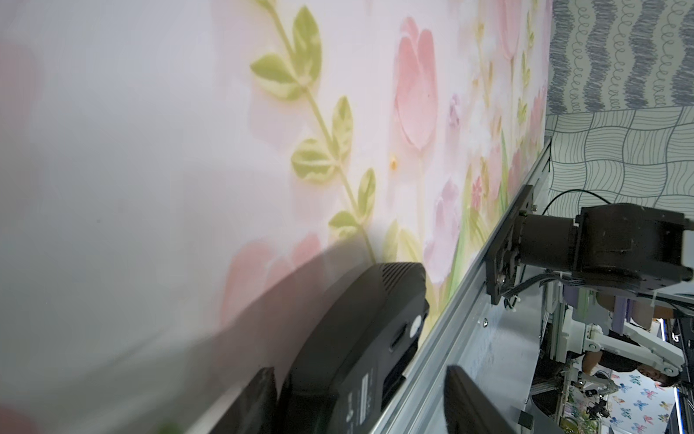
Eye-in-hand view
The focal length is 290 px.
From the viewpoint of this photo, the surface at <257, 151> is 10.1 centimeters away.
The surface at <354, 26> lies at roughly 12.8 centimeters from the camera.
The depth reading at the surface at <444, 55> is 19.6 centimeters.
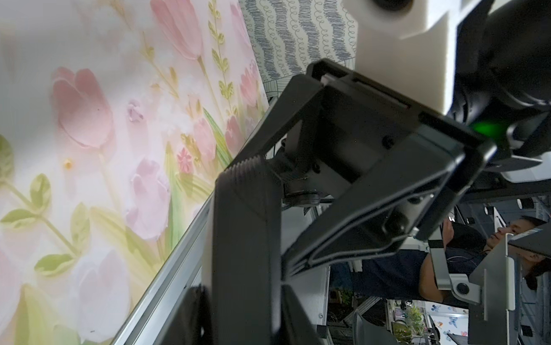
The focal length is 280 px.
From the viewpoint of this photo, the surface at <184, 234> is 33.6 centimeters away.
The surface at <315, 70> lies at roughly 17.6 centimeters from the camera.
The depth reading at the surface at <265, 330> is 7.4 centimeters.
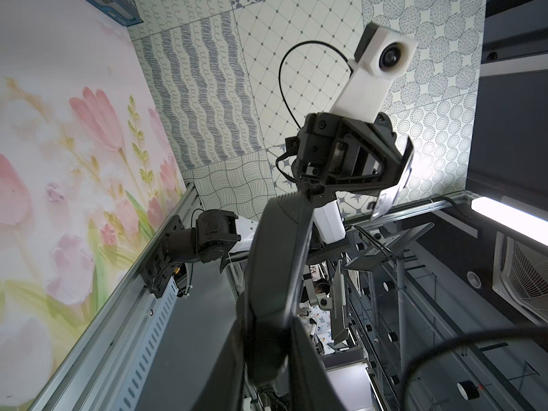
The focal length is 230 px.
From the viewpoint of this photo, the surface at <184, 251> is 45.6 centimeters away.
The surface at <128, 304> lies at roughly 34.8 centimeters from the camera.
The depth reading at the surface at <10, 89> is 24.0 centimeters.
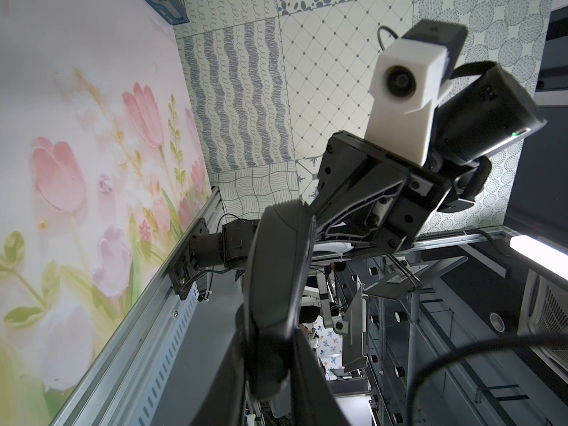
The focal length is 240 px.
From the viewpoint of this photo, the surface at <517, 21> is 65.0 centimeters away.
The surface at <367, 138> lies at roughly 21.3 centimeters from the camera.
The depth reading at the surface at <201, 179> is 63.0 centimeters.
